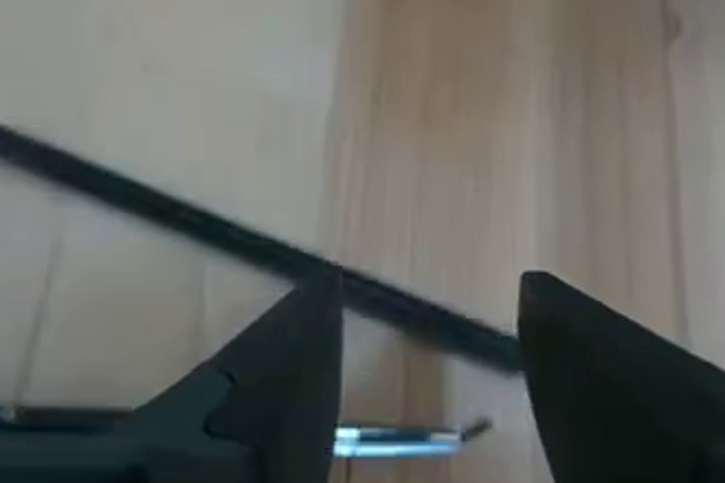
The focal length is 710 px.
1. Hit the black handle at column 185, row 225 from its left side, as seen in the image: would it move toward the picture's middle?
yes
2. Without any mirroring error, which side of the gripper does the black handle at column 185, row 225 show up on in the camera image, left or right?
left
